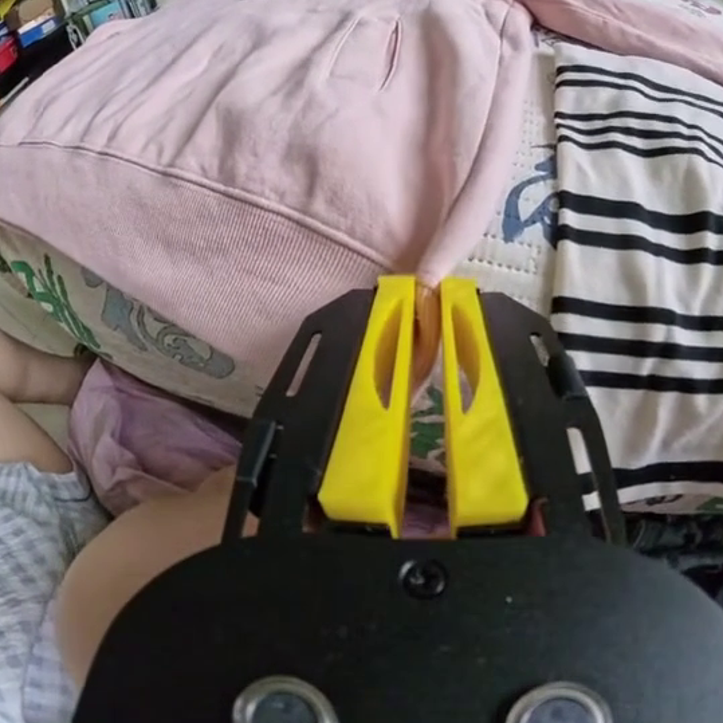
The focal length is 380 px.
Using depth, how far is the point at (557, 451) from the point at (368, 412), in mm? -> About 39 mm
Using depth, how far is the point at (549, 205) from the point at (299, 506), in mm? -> About 192 mm
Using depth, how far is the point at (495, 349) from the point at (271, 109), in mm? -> About 214 mm
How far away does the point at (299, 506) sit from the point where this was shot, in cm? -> About 6.7 cm
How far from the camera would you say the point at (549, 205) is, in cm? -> About 17.6 cm
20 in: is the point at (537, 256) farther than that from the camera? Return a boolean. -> False
